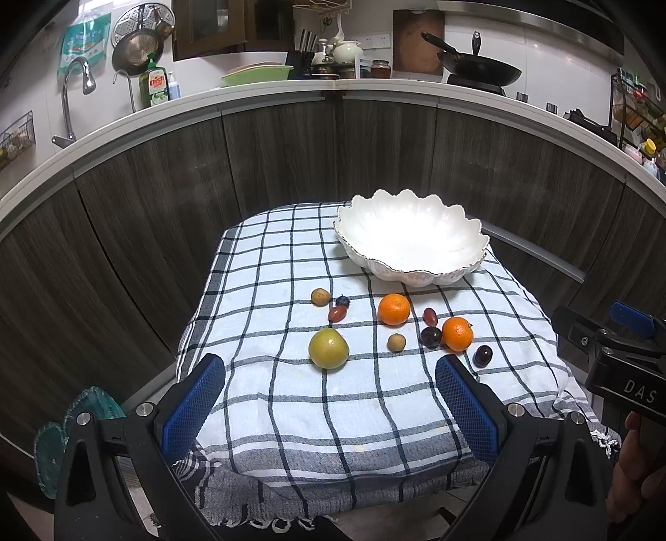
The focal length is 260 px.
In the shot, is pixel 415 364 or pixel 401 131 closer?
pixel 415 364

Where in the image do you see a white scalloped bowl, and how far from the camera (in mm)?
(409,246), 477 mm

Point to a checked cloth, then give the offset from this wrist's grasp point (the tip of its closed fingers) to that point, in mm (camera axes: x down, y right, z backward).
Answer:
[291,399], offset (96, -42, -134)

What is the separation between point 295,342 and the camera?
327mm

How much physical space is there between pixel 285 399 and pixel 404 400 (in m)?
0.134

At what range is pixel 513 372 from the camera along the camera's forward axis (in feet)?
0.850

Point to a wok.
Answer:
(483, 66)

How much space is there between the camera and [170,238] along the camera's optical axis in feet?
1.834

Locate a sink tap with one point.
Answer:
(89,83)

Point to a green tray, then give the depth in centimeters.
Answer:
(256, 75), 74.3 centimeters

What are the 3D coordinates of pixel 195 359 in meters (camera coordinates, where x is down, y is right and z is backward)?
(0.103, -0.178, -0.297)

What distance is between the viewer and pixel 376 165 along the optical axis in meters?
0.806

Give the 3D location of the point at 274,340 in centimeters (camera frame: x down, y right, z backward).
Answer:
(7.7, -7.3, -33.0)

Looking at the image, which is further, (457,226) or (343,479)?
(457,226)

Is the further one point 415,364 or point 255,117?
point 255,117

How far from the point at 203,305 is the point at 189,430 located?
1.106ft

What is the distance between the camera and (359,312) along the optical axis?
36.5 cm

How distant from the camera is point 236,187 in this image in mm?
650

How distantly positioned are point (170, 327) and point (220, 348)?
0.478 m

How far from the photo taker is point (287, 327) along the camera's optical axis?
1.136ft

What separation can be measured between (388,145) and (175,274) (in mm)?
757

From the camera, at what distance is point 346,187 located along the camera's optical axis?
3.138 ft

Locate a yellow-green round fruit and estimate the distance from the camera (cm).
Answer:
(329, 348), 27.5 cm
